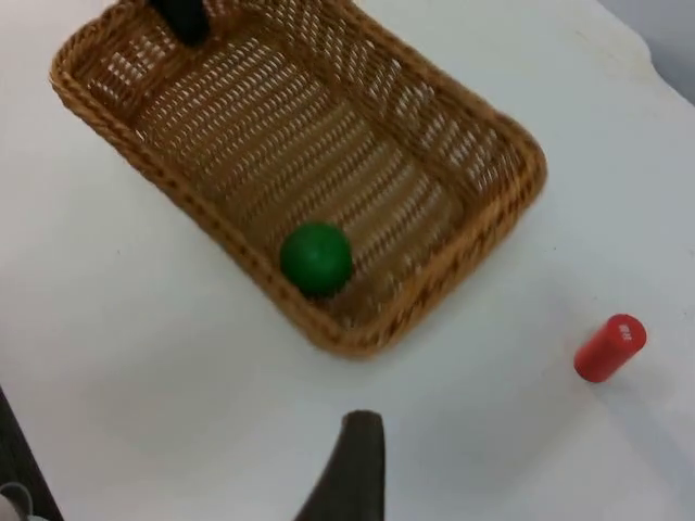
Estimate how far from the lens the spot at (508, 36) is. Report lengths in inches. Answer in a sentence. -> Seen from the camera, the spot at (508, 36) lies at a depth of 27.6 inches.
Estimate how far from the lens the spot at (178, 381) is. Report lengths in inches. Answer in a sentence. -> Seen from the camera, the spot at (178, 381) lies at a depth of 19.0 inches.
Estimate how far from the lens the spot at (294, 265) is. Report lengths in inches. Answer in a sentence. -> Seen from the camera, the spot at (294, 265) lies at a depth of 19.3 inches.
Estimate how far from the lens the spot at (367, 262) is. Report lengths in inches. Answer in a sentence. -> Seen from the camera, the spot at (367, 262) lies at a depth of 21.0 inches.
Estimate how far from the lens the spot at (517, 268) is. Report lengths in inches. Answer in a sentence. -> Seen from the camera, the spot at (517, 268) lies at a depth of 21.9 inches.
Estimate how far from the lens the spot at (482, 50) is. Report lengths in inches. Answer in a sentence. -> Seen from the camera, the spot at (482, 50) lies at a depth of 27.1 inches.
